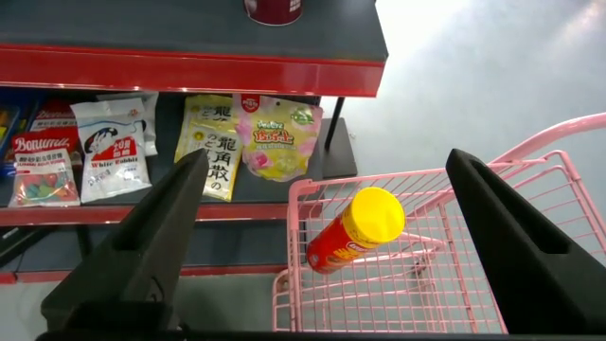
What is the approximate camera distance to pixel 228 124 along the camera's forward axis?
70.6 cm

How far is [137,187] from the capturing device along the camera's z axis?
0.635 metres

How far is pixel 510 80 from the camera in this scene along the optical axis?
170.3 cm

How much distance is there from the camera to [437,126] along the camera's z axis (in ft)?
4.954

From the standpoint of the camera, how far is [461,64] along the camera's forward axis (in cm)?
170.5

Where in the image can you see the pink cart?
(473, 275)

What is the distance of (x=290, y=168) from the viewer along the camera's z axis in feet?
2.100

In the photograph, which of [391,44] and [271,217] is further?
[391,44]

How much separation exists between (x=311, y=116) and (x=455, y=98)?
4.421 feet

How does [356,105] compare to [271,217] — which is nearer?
[271,217]

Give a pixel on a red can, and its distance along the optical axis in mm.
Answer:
[355,232], 357 mm

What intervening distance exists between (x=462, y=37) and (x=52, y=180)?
2040mm

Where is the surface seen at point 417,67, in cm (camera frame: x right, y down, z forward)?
(62.9, -56.9, 165.6)

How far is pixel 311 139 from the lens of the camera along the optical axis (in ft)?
1.896

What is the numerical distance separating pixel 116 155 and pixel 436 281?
1.055 metres

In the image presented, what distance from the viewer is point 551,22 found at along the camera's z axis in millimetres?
1959

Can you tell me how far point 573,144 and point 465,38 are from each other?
80.5 centimetres

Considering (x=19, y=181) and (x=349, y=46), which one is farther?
(x=19, y=181)

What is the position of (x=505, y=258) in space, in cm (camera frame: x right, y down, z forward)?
(6.0, 2.5, 9.0)
